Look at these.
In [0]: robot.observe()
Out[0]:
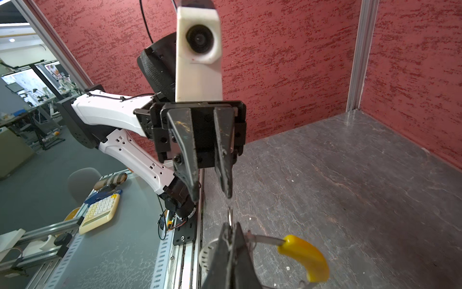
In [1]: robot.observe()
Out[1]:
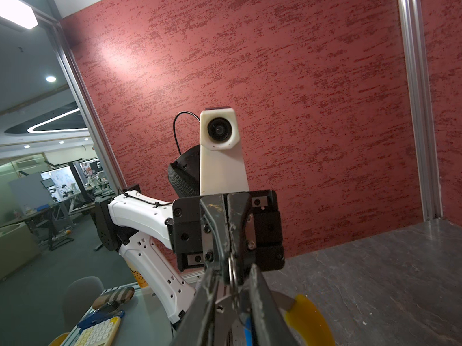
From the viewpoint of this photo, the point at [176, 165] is 27.4cm away.
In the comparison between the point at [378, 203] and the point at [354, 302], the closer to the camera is the point at [354, 302].
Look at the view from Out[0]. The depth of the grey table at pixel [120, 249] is 52.0cm.
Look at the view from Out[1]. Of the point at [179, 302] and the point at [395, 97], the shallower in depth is the point at [179, 302].
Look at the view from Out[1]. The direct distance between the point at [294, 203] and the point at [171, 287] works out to 46.5cm.
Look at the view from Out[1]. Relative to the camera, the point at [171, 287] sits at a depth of 43.3cm.
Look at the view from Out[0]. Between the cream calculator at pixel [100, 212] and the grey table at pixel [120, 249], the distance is 20.5cm.
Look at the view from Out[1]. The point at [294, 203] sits 70.3cm from the camera.
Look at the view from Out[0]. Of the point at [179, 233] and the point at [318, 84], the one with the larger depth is the point at [318, 84].
